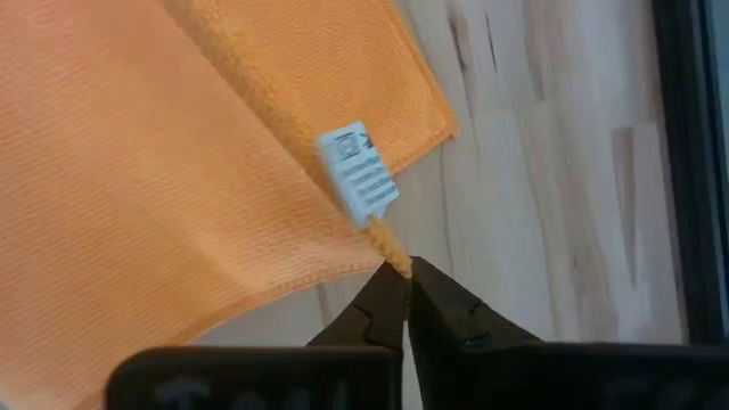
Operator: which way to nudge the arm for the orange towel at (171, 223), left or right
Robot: Left for the orange towel at (171, 223).
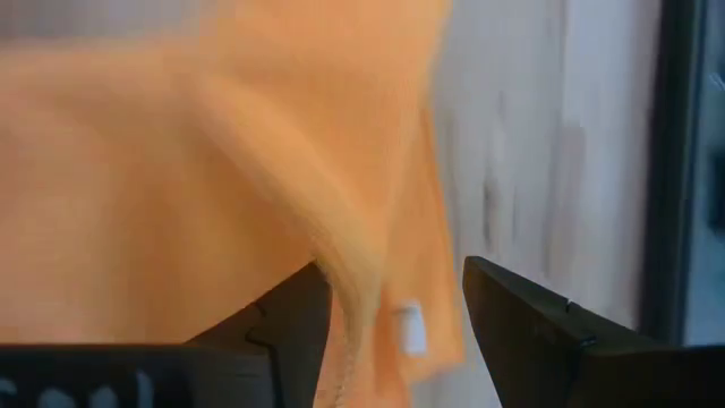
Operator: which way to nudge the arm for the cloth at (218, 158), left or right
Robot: Left for the cloth at (218, 158).
